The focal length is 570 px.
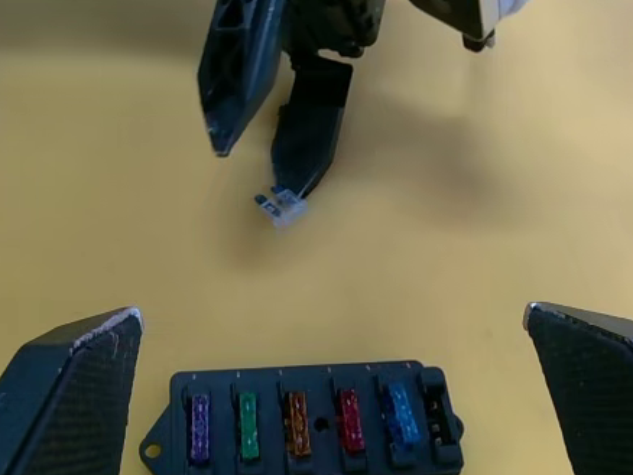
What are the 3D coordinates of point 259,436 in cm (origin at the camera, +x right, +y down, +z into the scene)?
(-1.8, 6.3, 17.4)

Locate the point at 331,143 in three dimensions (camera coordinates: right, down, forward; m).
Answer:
(0.006, -0.041, 0.256)

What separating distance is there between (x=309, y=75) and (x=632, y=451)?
0.723 feet

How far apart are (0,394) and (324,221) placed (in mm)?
182

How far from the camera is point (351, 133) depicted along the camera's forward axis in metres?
0.27

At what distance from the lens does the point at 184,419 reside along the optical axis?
175 mm

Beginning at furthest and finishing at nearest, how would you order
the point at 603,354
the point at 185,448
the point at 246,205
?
1. the point at 246,205
2. the point at 185,448
3. the point at 603,354

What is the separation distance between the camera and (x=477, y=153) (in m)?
0.28

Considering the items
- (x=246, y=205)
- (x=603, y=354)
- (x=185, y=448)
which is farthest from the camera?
(x=246, y=205)

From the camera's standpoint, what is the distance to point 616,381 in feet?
0.26

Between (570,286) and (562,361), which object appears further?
(570,286)

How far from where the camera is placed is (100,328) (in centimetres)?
8.4

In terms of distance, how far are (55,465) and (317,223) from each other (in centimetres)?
18.2

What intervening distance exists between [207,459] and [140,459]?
0.087 ft

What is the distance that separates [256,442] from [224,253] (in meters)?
0.08

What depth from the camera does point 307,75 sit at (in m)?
0.27

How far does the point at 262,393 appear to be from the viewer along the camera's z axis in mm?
183

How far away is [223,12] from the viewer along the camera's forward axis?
191 millimetres

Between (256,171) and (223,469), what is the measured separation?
5.04 inches

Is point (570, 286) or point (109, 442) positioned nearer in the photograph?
point (109, 442)

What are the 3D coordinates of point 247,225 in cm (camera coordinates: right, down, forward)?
(-2.8, -0.5, 23.2)

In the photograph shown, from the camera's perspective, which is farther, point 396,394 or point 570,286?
point 570,286

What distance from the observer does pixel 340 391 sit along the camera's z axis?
7.28 inches
